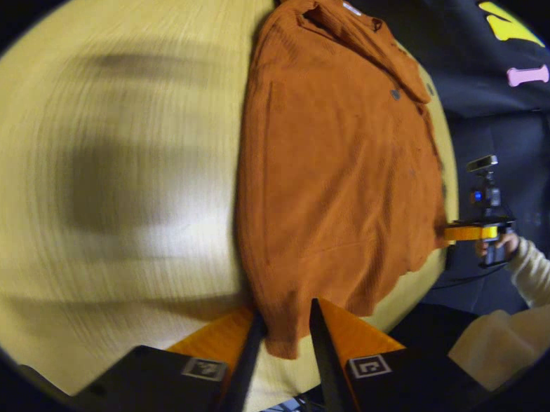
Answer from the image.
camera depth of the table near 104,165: 9.5 centimetres
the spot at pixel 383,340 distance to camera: 8.2 centimetres
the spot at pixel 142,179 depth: 10.8 centimetres
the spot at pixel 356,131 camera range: 21.3 centimetres
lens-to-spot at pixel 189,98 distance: 11.9 centimetres
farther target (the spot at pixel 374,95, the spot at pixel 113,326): The spot at pixel 374,95
